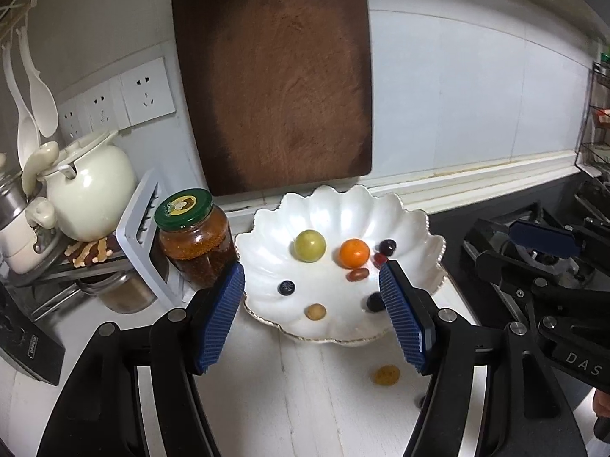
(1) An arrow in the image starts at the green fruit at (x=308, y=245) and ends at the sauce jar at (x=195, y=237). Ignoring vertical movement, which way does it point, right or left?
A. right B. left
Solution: B.
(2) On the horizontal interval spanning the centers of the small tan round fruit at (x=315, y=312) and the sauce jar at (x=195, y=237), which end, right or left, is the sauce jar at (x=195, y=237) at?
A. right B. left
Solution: B.
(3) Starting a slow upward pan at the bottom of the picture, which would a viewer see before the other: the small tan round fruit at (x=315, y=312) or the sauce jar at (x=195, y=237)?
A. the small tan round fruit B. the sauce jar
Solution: A.
